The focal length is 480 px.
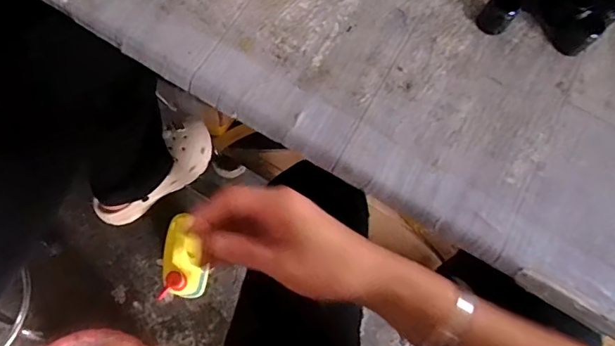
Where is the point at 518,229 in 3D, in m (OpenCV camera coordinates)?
(0.138, 0.036, 0.338)

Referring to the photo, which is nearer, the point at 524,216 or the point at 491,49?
the point at 524,216

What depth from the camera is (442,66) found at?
0.370 meters

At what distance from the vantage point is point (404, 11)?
1.253ft

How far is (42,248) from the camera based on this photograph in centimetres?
99.5

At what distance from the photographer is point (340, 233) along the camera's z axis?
13.26 inches

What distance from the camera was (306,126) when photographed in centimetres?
34.2

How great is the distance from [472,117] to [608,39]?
5.38 inches

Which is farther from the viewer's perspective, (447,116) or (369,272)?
(447,116)

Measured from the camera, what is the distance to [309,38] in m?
0.365

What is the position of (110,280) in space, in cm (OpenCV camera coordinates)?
(-44.1, 23.7, 104.4)

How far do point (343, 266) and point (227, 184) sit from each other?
828 millimetres

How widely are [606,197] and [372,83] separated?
0.580 feet

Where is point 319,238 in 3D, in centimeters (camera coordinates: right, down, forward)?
(0.6, 4.3, 32.5)

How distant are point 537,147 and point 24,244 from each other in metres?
0.559

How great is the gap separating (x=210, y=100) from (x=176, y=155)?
57.2 cm

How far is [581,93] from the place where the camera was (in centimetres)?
37.7

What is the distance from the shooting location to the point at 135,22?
1.157 ft

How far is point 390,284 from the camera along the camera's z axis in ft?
1.061

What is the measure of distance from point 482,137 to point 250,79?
6.79 inches
